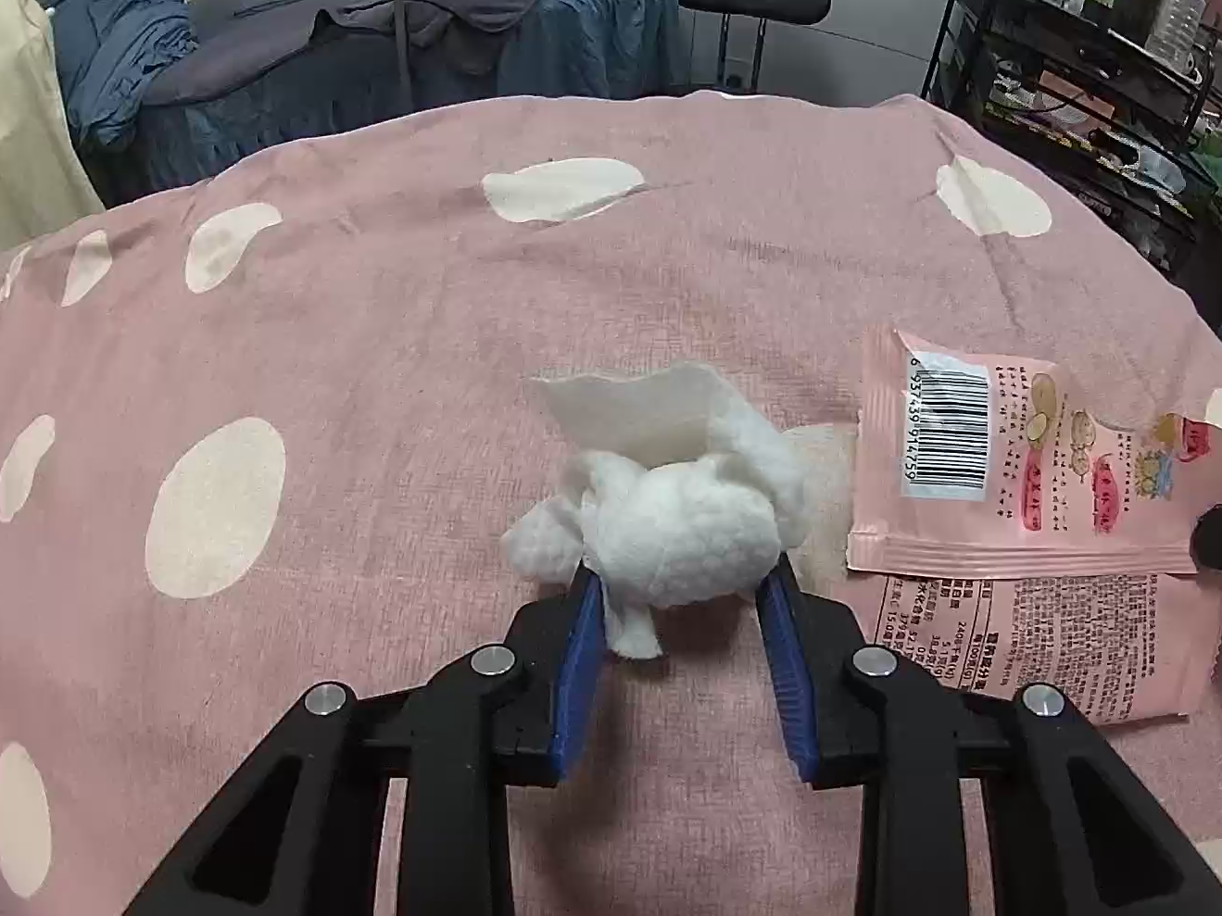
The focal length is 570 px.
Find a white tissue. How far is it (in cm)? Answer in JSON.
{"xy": [682, 490], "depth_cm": 11.0}
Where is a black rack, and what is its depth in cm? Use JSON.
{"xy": [1001, 34], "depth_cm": 53.3}
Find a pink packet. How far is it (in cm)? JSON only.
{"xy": [986, 473], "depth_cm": 12.7}
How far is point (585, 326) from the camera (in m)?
0.177
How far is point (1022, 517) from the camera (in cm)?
12.6
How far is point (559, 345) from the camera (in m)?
0.173
